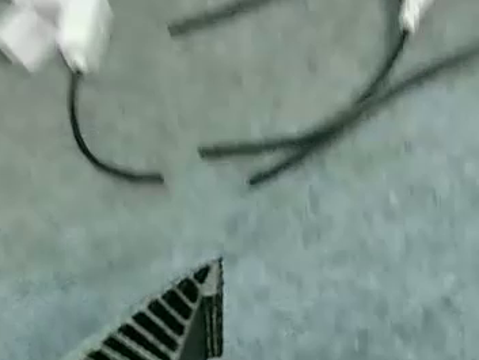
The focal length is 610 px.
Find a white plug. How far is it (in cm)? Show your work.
Position in the image: (86, 14)
Edge pixels: (60, 19), (110, 30)
Size in pixels = √((110 - 60)² + (30 - 19)²) = 51 px
Real size ≈ 3.3 cm
Depth = focal length × real size / size in pixels = 610 × 3.3 / 51 = 39.5 cm
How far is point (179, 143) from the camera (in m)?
0.310
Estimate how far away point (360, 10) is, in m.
0.319
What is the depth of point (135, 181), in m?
0.306
